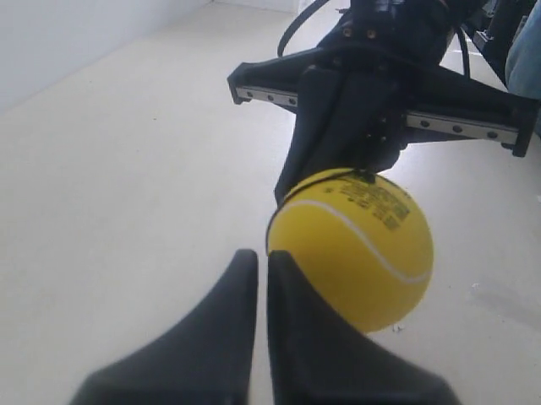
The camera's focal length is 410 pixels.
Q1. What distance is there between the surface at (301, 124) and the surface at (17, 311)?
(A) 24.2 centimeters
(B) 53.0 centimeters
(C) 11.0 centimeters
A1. (A)

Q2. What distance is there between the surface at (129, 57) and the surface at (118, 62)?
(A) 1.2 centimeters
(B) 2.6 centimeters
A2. (B)

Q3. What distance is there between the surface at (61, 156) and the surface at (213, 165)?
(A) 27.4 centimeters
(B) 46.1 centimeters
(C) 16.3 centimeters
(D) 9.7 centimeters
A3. (C)

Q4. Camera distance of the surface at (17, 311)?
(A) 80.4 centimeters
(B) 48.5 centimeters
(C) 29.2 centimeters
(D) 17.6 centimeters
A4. (C)

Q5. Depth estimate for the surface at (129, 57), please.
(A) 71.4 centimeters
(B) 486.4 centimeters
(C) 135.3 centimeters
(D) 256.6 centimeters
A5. (A)

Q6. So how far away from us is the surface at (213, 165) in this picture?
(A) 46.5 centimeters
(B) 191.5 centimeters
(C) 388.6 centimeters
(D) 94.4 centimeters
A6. (A)

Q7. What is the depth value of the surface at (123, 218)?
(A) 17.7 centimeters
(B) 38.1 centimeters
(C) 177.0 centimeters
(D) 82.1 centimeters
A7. (B)

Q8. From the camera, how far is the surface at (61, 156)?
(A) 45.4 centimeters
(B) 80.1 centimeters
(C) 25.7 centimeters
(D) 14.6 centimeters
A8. (A)

